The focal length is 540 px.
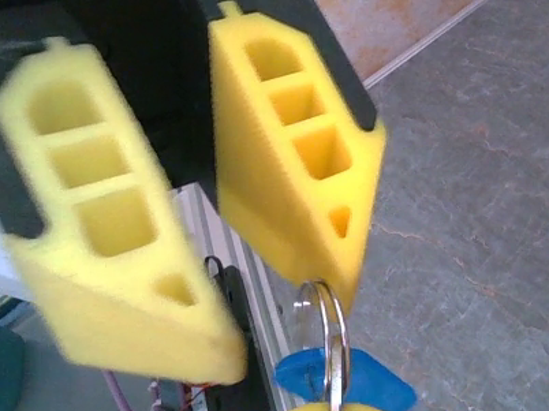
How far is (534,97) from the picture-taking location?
0.505m

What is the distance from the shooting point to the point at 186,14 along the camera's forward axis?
0.126 meters

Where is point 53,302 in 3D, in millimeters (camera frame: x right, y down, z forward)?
(-35, 16, 89)

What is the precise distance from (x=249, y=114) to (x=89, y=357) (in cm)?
5.4

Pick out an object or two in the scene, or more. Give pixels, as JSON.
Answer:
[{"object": "keyring", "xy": [332, 325]}]

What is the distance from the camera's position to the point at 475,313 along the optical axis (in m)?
0.423

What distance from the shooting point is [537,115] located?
0.492 meters

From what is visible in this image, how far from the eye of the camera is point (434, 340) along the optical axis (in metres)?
0.432

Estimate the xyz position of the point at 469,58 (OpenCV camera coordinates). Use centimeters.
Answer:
(22.1, -16.8, 59.0)

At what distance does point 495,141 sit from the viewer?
1.658ft

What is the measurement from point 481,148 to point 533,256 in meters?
0.136

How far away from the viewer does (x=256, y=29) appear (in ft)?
0.379

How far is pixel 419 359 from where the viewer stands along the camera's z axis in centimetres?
43.1

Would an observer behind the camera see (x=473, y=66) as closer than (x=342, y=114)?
No

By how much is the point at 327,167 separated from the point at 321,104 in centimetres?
1.3

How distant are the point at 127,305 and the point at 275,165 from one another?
0.038 metres

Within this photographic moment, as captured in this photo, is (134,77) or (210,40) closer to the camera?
(210,40)

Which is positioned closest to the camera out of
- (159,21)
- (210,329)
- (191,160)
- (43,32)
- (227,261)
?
(210,329)
